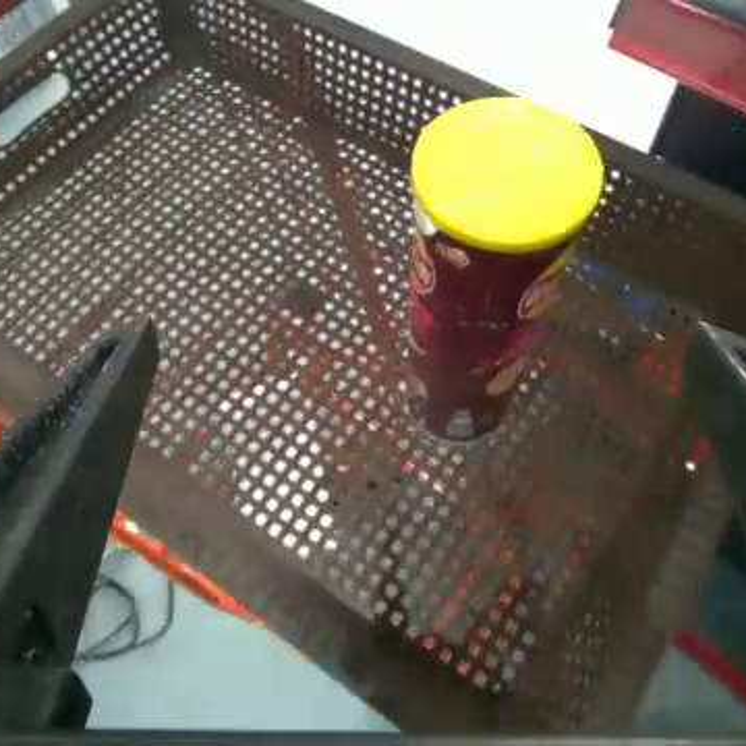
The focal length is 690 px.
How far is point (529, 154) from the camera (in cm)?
28.1
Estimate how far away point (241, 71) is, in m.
0.57
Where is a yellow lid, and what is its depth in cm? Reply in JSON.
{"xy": [506, 158], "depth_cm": 28.1}
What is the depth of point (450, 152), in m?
0.29
